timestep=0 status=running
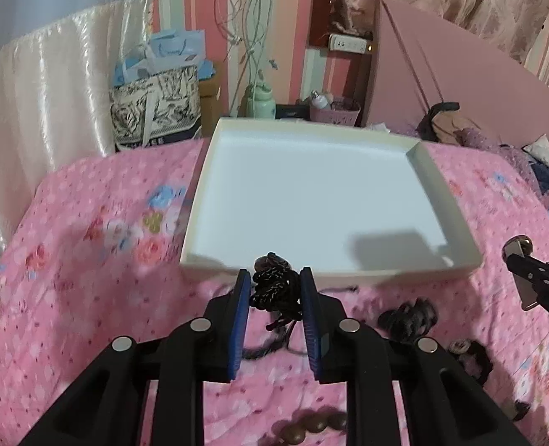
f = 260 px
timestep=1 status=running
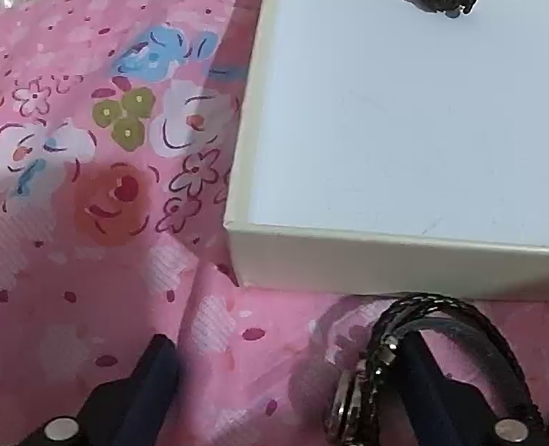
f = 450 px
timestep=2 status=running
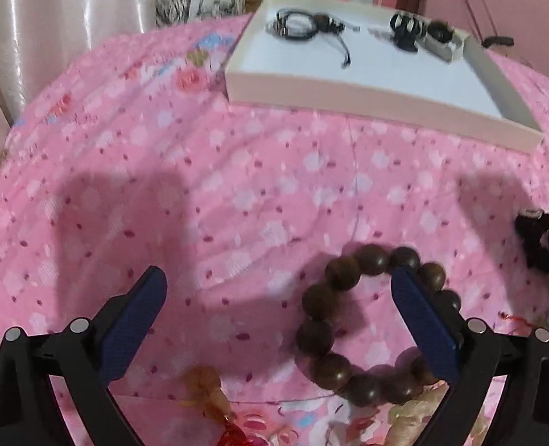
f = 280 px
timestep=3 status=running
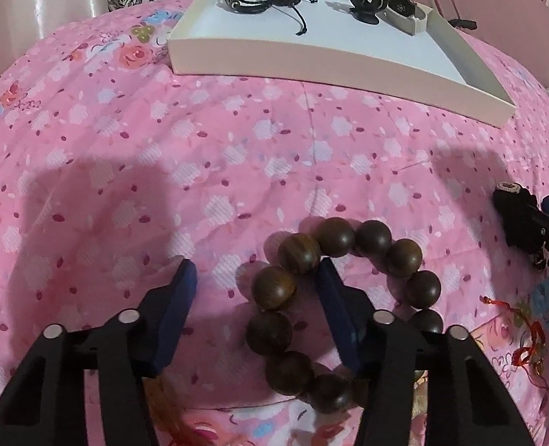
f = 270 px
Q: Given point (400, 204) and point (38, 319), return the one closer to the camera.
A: Point (38, 319)
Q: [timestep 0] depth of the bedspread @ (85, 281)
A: 20.8 cm
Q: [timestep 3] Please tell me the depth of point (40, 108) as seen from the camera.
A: 14.8 cm
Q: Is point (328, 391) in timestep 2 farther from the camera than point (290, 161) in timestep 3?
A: No
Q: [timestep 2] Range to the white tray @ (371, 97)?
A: 19.2 cm
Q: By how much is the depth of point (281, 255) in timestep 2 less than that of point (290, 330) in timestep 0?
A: 5.8 cm
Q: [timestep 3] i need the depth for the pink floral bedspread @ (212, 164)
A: 14.6 cm
